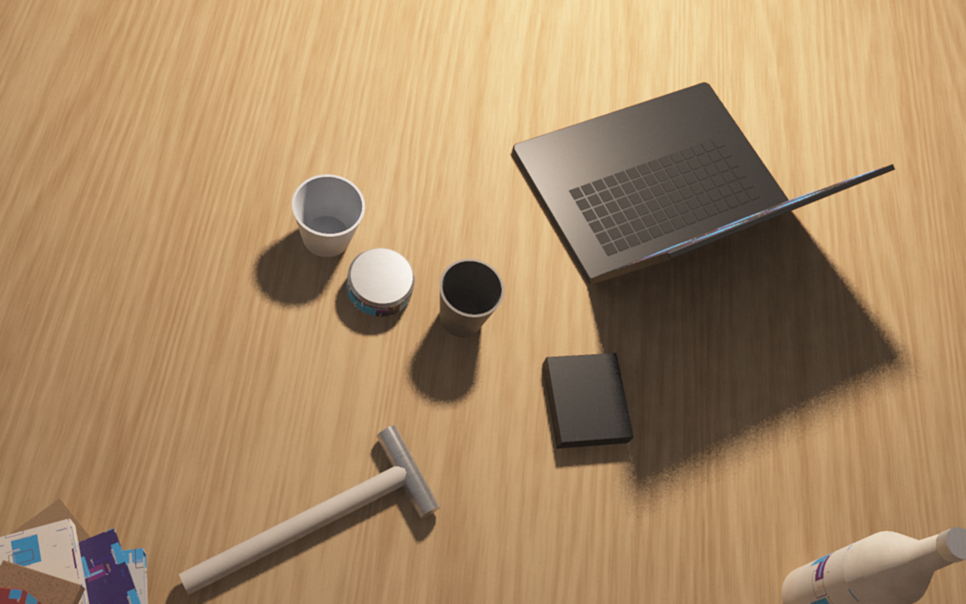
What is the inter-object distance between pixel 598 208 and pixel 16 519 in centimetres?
81.6

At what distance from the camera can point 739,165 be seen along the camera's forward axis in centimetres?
145.0

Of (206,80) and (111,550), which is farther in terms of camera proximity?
(206,80)

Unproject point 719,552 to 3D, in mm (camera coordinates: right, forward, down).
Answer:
(286, 1197, 302)

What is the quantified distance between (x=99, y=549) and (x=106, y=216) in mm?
443

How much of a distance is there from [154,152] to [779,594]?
0.966 meters

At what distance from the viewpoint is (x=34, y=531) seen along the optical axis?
3.211 feet

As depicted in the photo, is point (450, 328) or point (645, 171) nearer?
point (450, 328)

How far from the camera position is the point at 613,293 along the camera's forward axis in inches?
52.41

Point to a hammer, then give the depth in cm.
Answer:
(324, 513), 111.0 cm

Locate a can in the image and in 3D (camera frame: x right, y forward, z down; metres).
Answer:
(380, 281), at (-0.128, 1.239, -0.025)

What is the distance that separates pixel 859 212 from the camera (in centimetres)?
146.5

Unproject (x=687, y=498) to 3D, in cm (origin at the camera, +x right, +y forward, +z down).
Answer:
(25.2, 122.0, 24.2)

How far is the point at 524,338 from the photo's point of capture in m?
1.278

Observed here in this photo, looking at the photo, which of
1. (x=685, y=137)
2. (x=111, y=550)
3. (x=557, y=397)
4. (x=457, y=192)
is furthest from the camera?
(x=685, y=137)

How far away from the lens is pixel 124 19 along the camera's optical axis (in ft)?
4.561

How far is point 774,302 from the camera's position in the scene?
1.370 meters

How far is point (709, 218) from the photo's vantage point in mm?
1398

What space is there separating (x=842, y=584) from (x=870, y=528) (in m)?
0.217
